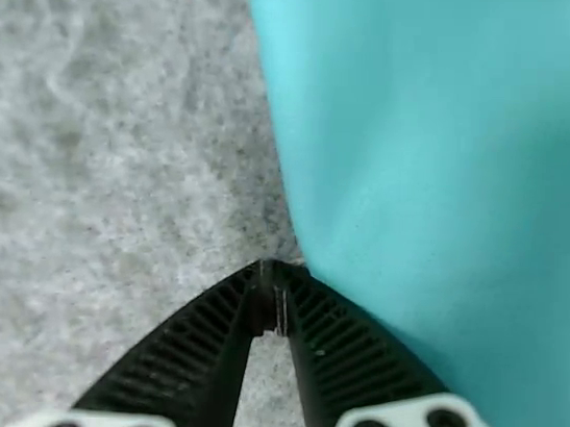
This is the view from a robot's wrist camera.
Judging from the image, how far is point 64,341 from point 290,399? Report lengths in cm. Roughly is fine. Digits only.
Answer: 6
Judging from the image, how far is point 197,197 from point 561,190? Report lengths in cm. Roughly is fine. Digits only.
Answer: 9
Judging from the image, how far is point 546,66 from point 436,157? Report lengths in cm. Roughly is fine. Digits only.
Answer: 3
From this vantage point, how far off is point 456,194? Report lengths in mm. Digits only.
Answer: 122
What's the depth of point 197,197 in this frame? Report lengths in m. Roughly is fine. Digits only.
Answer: 0.11
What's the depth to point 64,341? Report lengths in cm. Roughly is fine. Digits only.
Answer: 13
